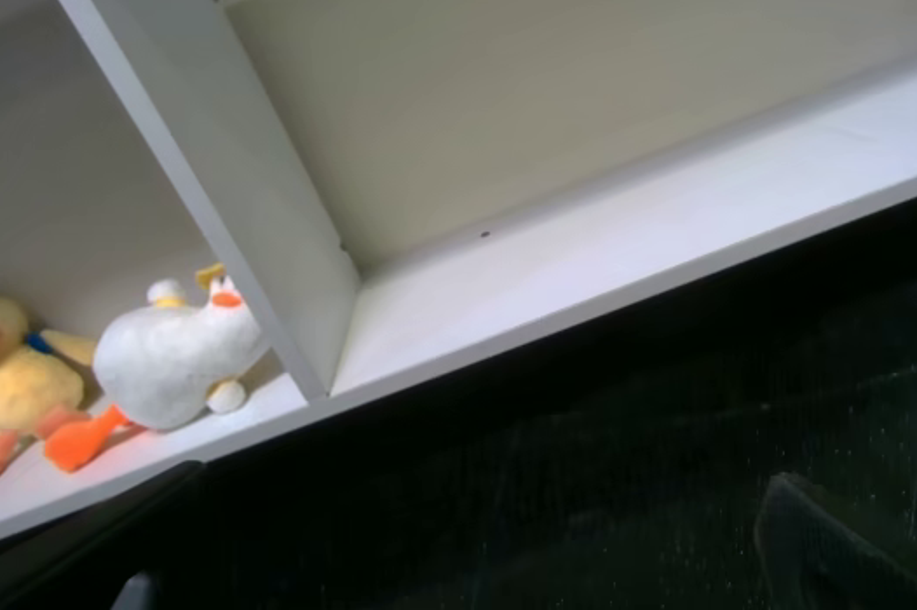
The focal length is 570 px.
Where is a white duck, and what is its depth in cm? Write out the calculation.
Pixel: (178, 359)
Opposite edges: (124, 315), (168, 429)
Apparent span = sqrt((168 - 124)**2 + (429 - 315)**2) = 122 px
Physical span ~ 7.5 cm
Depth = focal length * physical span / apparent span = 570 * 7.5 / 122 = 35.0 cm
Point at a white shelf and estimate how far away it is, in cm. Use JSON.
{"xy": [666, 210], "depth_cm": 37.1}
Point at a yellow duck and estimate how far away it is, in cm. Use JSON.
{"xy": [6, 393], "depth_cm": 40.3}
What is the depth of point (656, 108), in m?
0.447
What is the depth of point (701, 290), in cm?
44.0
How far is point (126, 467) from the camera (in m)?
0.333
